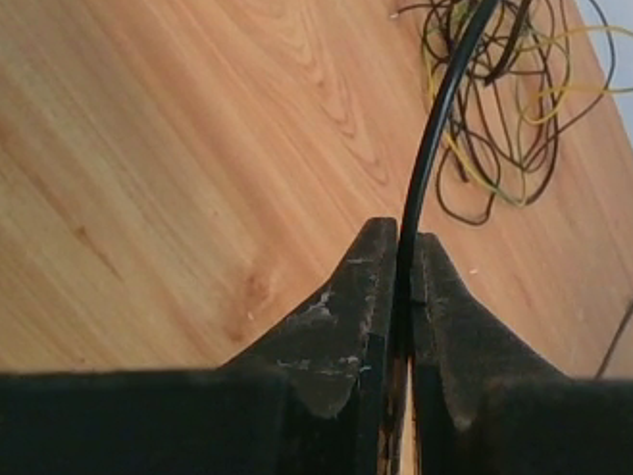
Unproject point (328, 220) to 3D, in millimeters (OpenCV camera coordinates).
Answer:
(5, -7, 308)

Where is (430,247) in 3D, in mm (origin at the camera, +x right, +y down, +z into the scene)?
(20, 2, 132)

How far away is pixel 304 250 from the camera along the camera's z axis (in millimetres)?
296

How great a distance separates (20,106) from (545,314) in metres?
0.34

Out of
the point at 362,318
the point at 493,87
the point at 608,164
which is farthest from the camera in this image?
the point at 608,164

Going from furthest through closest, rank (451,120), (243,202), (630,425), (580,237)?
(580,237) → (451,120) → (243,202) → (630,425)

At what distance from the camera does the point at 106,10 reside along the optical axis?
23.9cm

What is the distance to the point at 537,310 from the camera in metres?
0.44

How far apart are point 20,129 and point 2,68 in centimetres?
1.7

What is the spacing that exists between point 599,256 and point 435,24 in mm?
240

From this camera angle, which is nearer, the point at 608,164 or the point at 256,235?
the point at 256,235

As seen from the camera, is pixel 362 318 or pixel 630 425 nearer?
pixel 630 425

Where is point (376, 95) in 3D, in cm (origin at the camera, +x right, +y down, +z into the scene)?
(2.8, -6.6, 34.4)

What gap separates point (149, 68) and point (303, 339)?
17.8cm

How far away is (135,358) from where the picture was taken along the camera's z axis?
23.5 centimetres

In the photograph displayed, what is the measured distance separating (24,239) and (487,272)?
256 mm

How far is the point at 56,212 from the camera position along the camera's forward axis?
0.22 meters

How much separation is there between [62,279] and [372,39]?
18.9 centimetres

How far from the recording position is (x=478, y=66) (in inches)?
16.69

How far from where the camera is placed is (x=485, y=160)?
16.41 inches

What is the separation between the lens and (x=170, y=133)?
0.828 ft

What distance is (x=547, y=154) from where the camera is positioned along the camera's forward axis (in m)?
0.48

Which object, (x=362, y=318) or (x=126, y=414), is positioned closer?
(x=126, y=414)
